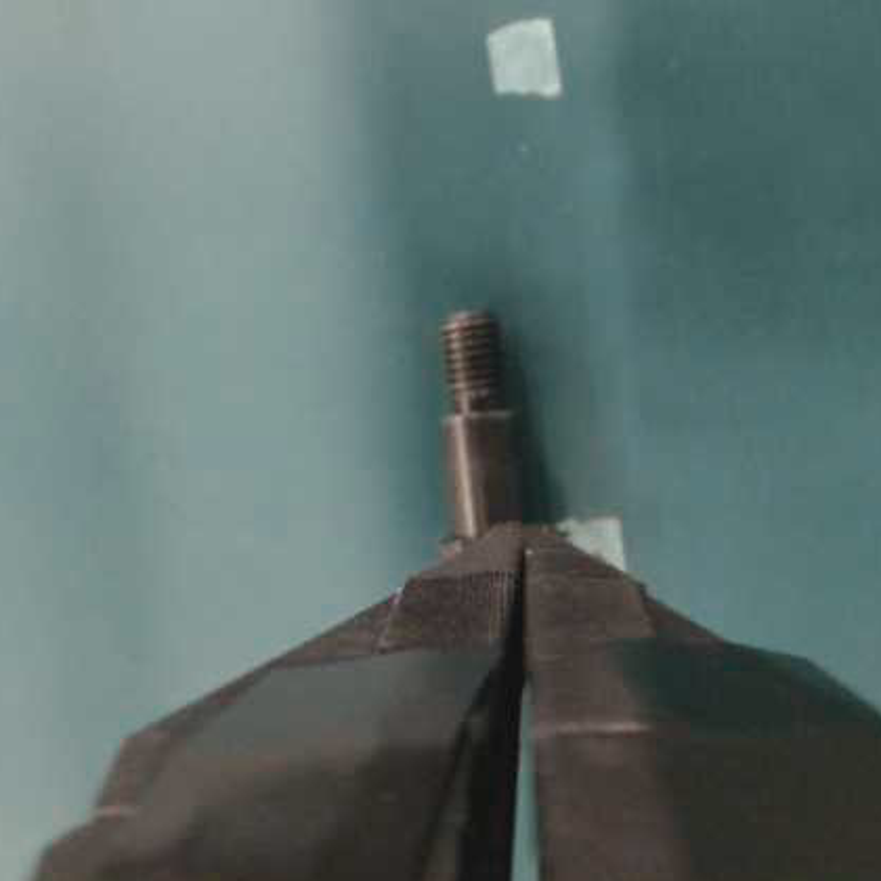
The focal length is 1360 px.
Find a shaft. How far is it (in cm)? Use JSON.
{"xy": [477, 431], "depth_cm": 25.4}
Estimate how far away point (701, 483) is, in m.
0.265
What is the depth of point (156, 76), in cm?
25.5
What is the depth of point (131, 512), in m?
0.265
